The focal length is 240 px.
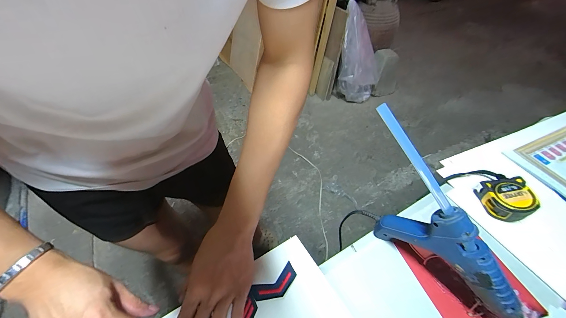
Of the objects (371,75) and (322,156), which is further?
(371,75)

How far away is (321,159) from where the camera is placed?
57.65 inches

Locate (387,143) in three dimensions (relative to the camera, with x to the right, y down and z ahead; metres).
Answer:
(0.771, -0.118, 1.763)

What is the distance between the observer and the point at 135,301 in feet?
0.981

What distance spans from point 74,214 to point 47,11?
14.62 inches

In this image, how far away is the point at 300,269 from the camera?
13.59 inches

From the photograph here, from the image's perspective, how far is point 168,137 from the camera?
0.375m

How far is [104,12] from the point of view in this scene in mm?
155

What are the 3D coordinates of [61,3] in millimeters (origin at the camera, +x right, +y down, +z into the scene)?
(-131, -92, 140)

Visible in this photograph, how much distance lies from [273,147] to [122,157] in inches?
8.65

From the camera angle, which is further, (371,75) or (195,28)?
(371,75)

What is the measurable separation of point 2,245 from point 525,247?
0.906m

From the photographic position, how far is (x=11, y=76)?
173 mm

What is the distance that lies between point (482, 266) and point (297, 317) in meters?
0.228

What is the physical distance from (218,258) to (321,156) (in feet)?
4.014

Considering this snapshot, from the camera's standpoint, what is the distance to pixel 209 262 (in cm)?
30.0

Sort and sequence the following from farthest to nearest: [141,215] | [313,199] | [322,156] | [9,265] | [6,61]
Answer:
[322,156] > [313,199] > [141,215] > [9,265] > [6,61]

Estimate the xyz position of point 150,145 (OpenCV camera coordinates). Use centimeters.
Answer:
(-20.3, -2.0, 36.3)

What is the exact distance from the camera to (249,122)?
332 millimetres

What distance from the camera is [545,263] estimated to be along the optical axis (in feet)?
1.707

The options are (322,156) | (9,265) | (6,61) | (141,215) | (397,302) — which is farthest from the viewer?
(322,156)

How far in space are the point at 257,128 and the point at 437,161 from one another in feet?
4.875

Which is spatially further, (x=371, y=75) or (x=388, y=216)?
(x=371, y=75)
